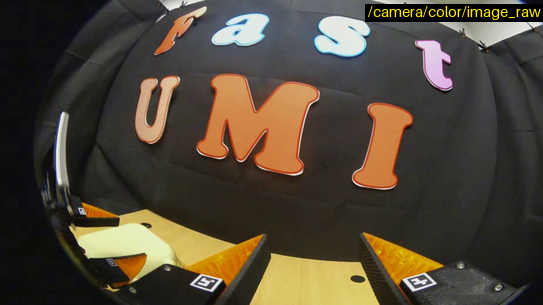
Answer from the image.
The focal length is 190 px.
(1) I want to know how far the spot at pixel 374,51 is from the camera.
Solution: roughly 477 mm
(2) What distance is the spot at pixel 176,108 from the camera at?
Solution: roughly 627 mm
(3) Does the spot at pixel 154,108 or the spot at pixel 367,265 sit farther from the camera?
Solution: the spot at pixel 154,108
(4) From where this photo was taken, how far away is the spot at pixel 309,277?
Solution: roughly 491 mm
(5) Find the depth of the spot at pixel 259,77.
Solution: roughly 568 mm
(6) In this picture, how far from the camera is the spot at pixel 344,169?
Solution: roughly 537 mm
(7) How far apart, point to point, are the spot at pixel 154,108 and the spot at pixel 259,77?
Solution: roughly 464 mm
